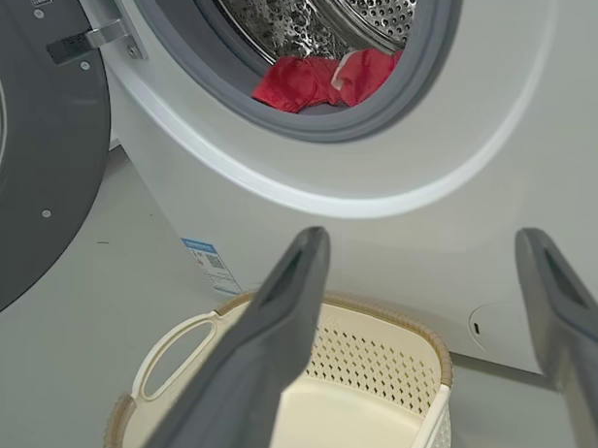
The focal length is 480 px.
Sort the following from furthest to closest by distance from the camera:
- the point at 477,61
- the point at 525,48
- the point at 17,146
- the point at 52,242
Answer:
the point at 52,242
the point at 17,146
the point at 477,61
the point at 525,48

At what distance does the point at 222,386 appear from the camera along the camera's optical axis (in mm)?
71

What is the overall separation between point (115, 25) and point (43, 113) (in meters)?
0.104

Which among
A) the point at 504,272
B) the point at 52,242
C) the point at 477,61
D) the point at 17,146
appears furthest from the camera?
the point at 52,242

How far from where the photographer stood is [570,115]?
0.275 meters

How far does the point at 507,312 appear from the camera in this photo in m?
0.431

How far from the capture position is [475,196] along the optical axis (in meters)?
0.360

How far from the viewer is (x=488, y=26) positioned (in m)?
0.288

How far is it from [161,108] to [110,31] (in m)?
0.087

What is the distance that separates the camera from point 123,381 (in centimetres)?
70.7

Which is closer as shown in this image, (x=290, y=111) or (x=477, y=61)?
(x=477, y=61)

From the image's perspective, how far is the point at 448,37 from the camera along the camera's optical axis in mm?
310

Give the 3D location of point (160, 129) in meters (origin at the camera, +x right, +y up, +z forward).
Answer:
(-0.141, 0.100, 0.538)

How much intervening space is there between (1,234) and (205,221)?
0.672 ft

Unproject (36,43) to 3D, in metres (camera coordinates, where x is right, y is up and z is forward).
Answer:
(-0.219, 0.154, 0.446)

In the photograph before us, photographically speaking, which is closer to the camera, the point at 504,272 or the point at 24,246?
the point at 504,272

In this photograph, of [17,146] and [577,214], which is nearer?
[577,214]

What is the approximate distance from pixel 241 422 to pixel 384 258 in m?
0.417

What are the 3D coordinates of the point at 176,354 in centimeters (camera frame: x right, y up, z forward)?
(-17.1, -18.8, 75.6)

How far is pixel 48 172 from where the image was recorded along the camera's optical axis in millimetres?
480

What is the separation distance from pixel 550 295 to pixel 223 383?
56 millimetres

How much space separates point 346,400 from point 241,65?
0.368 meters

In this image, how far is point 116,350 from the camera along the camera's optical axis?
763 mm
